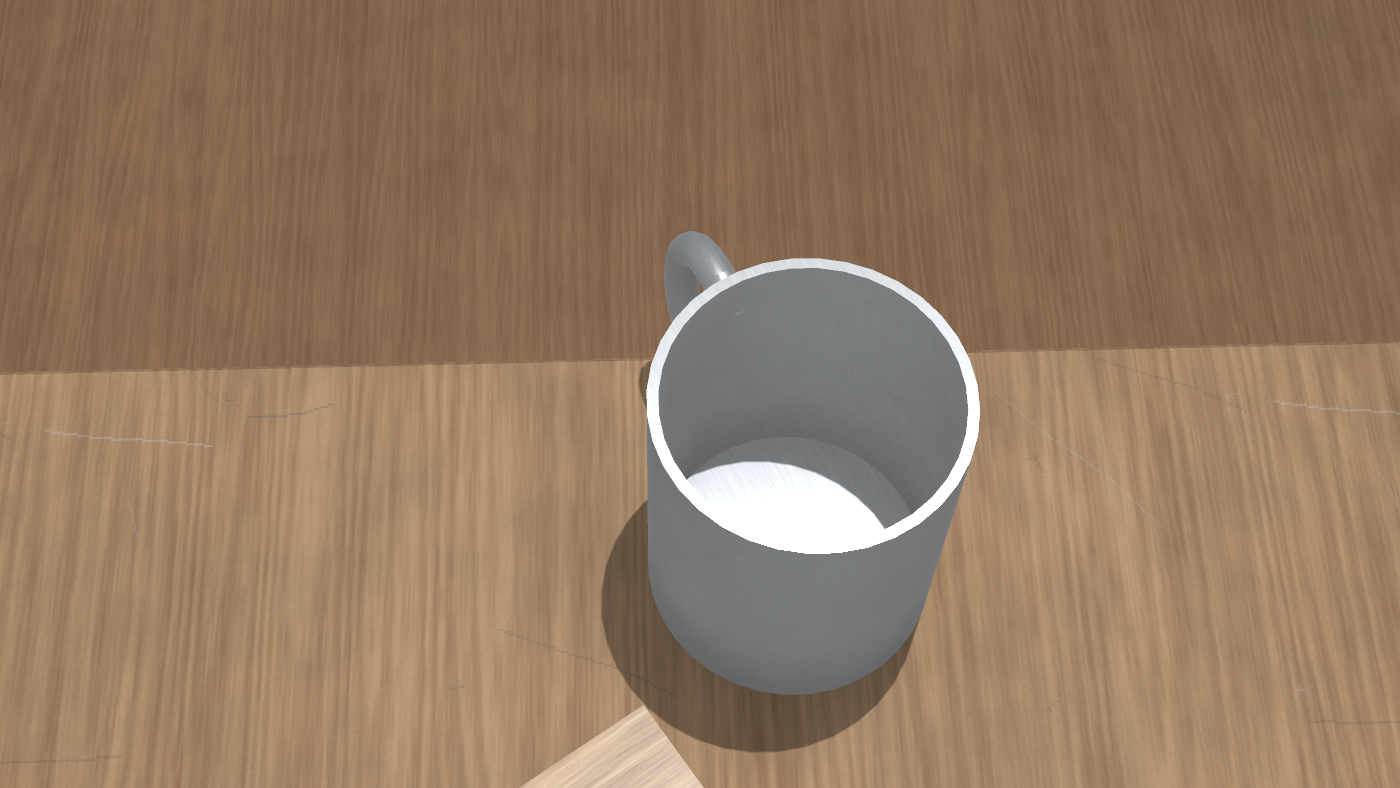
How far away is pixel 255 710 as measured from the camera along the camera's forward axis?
56.4 cm

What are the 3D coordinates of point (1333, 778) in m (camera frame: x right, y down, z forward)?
(0.180, 0.109, 0.560)

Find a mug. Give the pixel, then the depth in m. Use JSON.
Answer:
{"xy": [800, 455], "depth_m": 0.601}

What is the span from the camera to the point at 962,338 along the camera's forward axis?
154.4 centimetres

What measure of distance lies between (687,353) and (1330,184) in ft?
4.01

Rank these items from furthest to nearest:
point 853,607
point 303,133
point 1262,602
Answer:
point 303,133 → point 1262,602 → point 853,607

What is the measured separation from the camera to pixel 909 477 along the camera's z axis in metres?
0.58

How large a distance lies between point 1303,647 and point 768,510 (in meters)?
0.16

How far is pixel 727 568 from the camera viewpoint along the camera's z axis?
501 millimetres

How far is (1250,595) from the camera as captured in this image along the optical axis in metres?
0.59

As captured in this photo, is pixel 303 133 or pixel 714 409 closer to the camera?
pixel 714 409

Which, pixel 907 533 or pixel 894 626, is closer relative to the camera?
pixel 907 533

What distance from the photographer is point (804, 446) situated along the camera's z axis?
0.60 m

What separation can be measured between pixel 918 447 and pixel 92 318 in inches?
43.90

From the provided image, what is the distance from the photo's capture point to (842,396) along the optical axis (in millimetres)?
574

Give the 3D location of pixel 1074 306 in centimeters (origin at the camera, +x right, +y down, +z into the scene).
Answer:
(29.6, -6.9, 156.0)

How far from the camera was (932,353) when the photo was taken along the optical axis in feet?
1.71

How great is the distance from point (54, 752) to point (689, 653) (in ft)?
0.60
